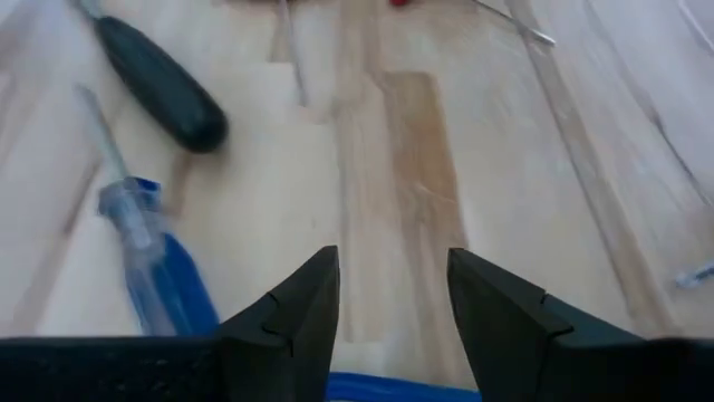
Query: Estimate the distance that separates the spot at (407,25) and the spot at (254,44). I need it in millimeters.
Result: About 104 mm.
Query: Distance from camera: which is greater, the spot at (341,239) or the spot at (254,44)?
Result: The spot at (254,44).
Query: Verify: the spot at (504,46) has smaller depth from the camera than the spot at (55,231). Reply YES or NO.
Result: NO.
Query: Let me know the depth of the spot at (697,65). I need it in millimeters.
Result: About 255 mm.
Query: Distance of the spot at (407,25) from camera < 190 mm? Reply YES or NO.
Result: NO.
